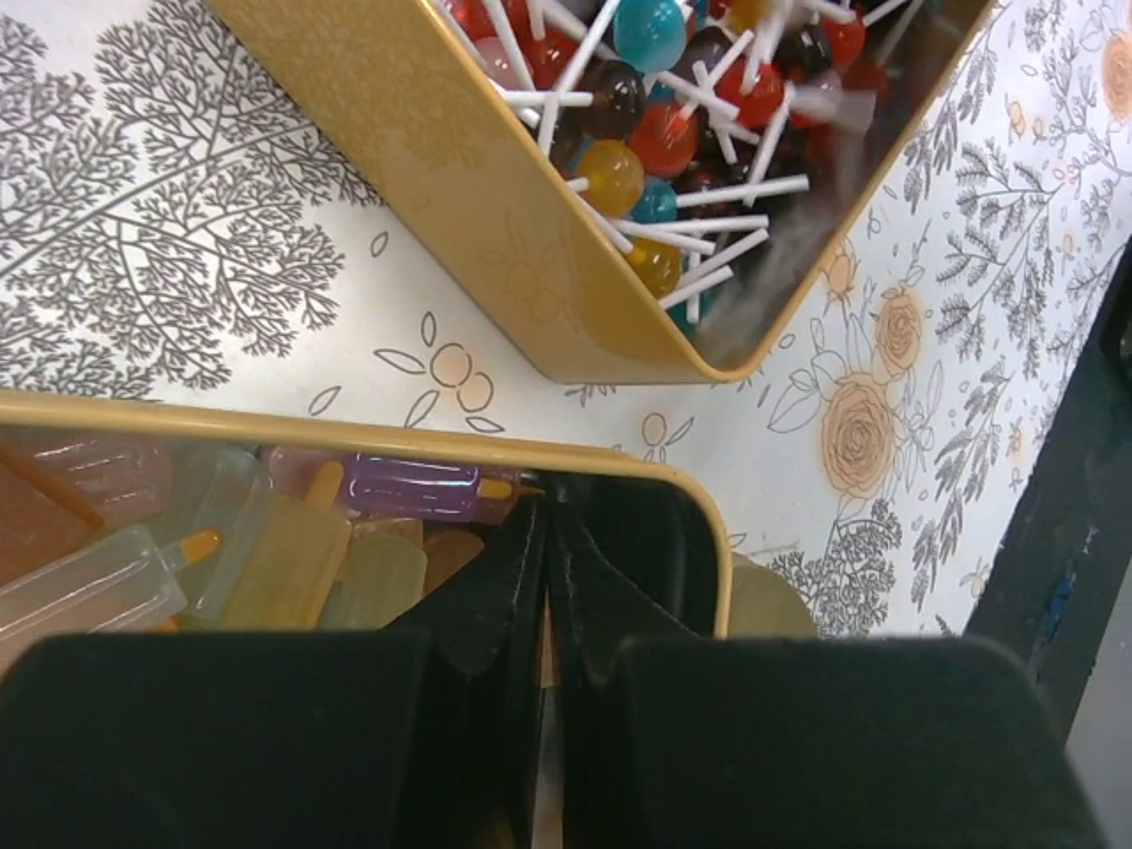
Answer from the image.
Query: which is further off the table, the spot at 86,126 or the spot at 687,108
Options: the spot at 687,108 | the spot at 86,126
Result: the spot at 687,108
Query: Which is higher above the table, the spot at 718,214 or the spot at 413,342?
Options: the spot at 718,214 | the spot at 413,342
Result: the spot at 718,214
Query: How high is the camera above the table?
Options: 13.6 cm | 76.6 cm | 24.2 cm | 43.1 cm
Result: 13.6 cm
